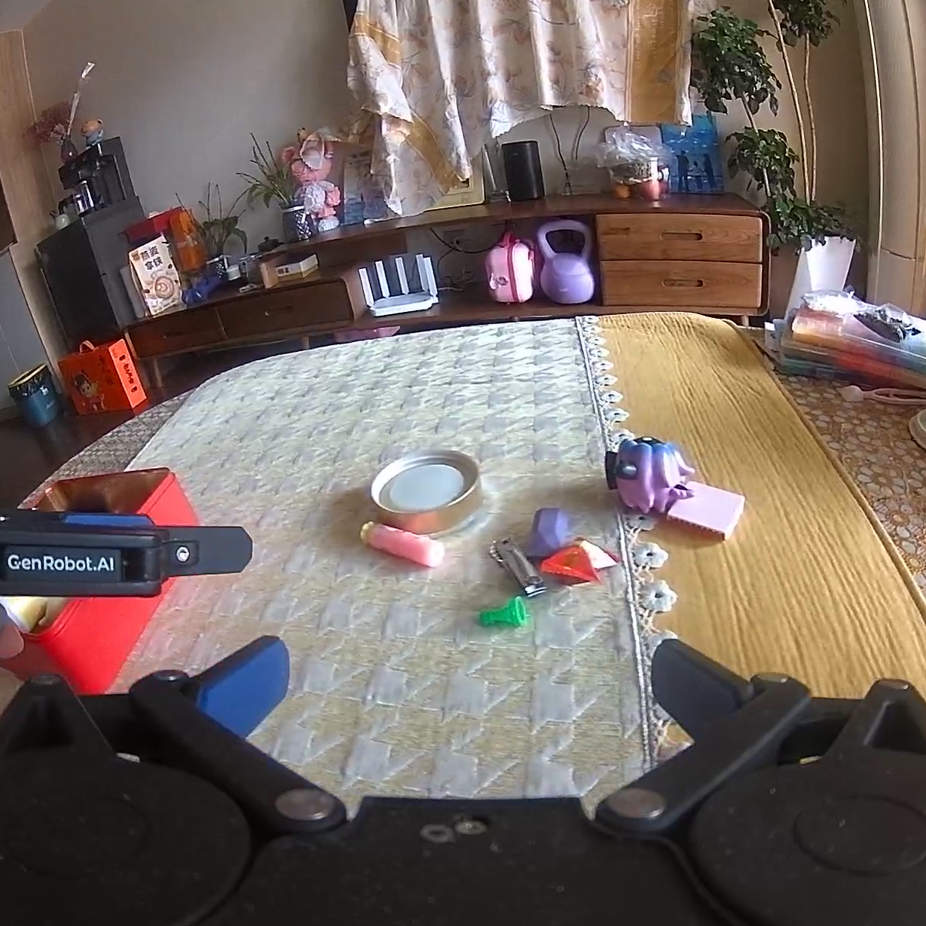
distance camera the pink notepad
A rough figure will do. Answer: 0.34 m.
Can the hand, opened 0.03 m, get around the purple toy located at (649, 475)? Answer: No.
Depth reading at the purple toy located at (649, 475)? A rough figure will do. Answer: 0.33 m.
